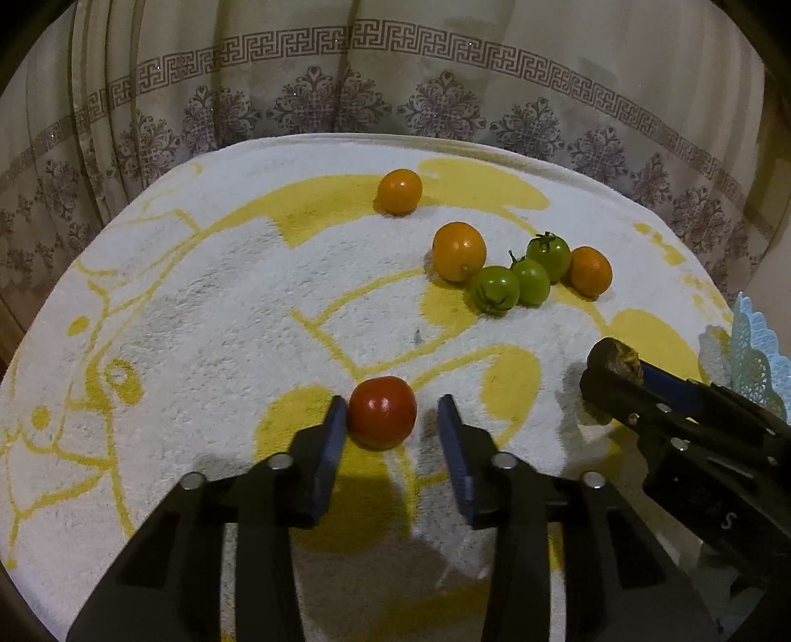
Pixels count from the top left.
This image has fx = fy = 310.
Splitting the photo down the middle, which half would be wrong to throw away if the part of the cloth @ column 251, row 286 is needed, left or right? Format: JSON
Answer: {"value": "left"}
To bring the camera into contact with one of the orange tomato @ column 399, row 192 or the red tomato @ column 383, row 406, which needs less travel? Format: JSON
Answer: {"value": "the red tomato"}
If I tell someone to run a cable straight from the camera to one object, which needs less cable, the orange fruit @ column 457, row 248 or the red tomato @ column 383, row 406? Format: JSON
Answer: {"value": "the red tomato"}
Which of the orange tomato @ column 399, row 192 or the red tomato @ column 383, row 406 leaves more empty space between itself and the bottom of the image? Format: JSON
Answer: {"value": "the orange tomato"}
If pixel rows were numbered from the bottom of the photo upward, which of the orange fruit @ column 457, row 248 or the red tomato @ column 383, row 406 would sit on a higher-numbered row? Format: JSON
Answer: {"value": "the orange fruit"}
